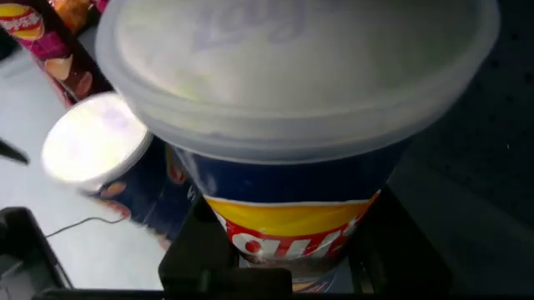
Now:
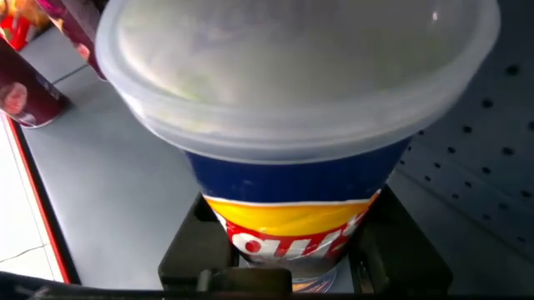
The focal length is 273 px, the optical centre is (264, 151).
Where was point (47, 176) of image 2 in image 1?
hidden
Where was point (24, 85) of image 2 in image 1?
[91, 74]
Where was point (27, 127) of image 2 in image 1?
hidden
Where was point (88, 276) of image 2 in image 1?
hidden
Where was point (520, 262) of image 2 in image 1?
[428, 169]
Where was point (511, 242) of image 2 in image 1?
[424, 159]
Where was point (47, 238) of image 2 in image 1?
hidden
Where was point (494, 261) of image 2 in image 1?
[414, 170]
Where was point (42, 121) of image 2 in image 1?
hidden
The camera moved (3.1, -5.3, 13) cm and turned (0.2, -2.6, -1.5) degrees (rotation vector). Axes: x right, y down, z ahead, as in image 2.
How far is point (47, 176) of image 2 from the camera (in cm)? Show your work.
Match in image 1: hidden, so can't triangulate
Depth ≈ 32.1 cm
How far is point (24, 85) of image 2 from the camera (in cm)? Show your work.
Match in image 1: (91, 74)
Lens distortion: small
Corrected for the turn = (91, 74) rotated by (-0.2, 2.6, 1.5) degrees = (110, 73)
Parallax in x = 110 − 24 = 86 px
Pixels from centre = 110 − 264 = -154 px
Depth = (focal length × move right − pixels from centre × move ahead) / parallax = (273 × 3.1 − (-154) × 13) / 86 = (846.3 − (-2002)) / 86 = 2848.3 / 86 = 33.1 cm
